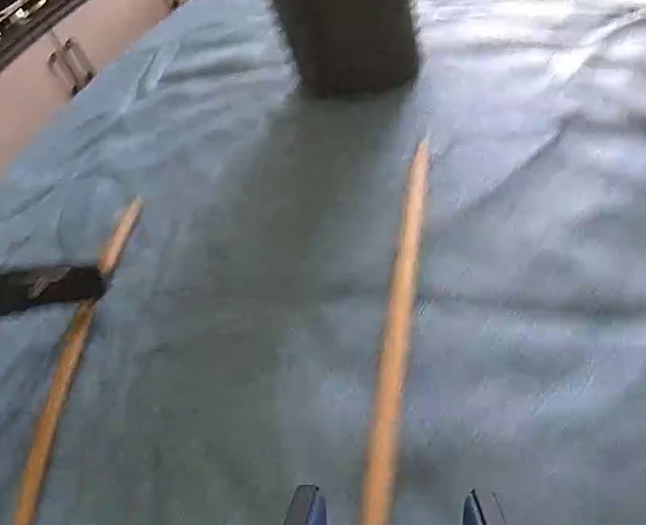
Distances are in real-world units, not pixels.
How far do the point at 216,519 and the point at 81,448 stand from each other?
7.4 centimetres

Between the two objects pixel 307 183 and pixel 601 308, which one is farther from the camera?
pixel 307 183

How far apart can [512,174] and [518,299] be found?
6.6 centimetres

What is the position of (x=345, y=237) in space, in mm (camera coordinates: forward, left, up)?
(203, -9, 10)

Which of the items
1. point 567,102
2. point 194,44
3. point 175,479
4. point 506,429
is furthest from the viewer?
point 194,44

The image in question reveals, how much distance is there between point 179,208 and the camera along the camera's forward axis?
257 millimetres

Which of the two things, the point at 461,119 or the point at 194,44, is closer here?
the point at 461,119

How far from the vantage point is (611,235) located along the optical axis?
0.165 m

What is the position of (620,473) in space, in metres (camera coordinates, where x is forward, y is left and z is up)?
(0.111, -0.081, -0.055)

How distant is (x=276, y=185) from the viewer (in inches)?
9.53

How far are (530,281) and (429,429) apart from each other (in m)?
0.063

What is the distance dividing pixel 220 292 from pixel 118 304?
0.057 m

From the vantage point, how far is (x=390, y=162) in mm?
227

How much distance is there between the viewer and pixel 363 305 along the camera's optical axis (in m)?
0.177

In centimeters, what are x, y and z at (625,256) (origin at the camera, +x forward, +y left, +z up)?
(15.7, -10.6, 0.6)

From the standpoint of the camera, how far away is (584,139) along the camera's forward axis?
0.204m

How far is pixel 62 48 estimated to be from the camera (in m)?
1.039

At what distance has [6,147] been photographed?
0.951m

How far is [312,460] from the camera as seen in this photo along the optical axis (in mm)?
145

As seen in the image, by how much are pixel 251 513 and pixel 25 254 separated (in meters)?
0.250

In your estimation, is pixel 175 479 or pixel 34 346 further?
pixel 34 346

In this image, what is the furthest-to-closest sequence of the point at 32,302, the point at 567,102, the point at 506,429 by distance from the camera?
the point at 567,102 > the point at 32,302 > the point at 506,429
